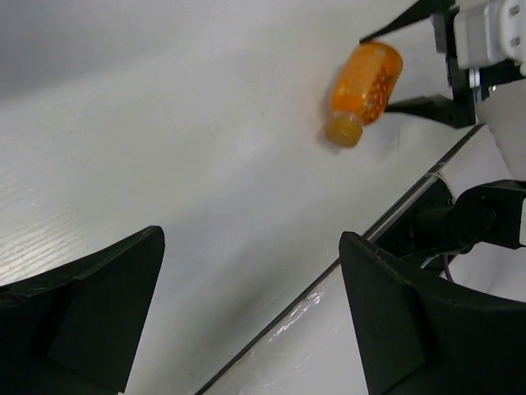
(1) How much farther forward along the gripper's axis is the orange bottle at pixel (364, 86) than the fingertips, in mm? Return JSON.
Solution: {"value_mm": 243}
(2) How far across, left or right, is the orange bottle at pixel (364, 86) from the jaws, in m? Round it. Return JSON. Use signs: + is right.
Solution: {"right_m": 0.12}
